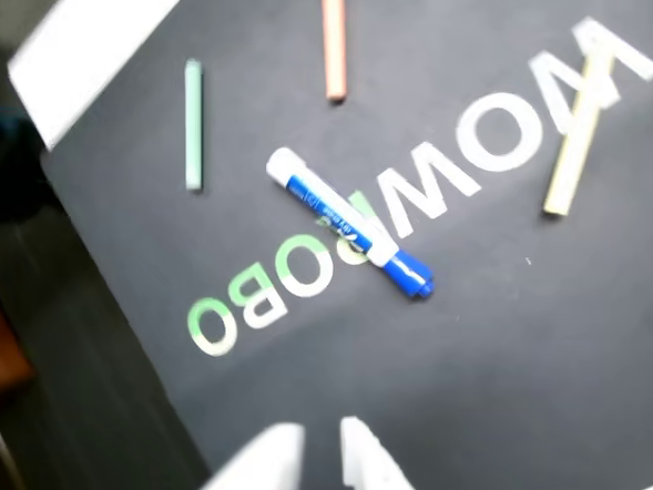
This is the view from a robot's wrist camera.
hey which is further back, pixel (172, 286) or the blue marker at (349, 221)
Pixel (172, 286)
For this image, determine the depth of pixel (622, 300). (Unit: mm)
~197 mm
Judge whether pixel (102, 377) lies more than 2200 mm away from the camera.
No
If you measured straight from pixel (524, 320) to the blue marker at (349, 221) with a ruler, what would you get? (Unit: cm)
~11 cm
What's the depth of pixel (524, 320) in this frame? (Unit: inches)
~8 in
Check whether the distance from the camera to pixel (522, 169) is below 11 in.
Yes
